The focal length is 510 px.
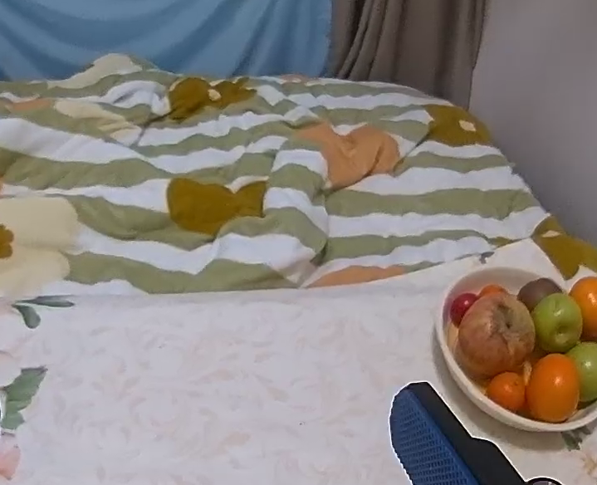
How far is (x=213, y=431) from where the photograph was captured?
374 mm

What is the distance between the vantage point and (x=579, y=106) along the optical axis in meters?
1.046

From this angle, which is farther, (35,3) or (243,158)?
(35,3)

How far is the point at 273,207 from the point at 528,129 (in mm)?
827

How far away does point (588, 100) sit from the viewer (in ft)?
3.323

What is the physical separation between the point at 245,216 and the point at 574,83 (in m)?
0.852

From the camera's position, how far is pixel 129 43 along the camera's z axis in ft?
4.777

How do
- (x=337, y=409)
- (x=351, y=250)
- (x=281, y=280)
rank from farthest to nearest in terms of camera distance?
(x=351, y=250)
(x=281, y=280)
(x=337, y=409)

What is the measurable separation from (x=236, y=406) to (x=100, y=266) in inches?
17.65

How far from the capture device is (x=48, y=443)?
0.339 meters

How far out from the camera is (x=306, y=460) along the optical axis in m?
0.365

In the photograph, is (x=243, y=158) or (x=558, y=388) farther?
(x=243, y=158)

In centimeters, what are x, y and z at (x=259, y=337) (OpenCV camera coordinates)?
(-3.4, 8.5, 45.3)

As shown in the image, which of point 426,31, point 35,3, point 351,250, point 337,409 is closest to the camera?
point 337,409

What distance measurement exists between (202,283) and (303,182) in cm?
30.1

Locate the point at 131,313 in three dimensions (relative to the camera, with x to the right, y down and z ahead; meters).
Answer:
(-0.154, 0.067, 0.457)

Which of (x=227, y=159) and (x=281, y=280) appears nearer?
(x=281, y=280)

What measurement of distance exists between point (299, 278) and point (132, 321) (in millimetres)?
343

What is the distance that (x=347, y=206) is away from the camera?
96.9 centimetres

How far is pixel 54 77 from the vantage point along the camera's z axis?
144.8 cm

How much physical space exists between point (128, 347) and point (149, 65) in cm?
115.0

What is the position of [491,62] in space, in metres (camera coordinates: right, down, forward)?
(0.587, -0.516, 1.370)

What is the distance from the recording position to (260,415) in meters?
0.392
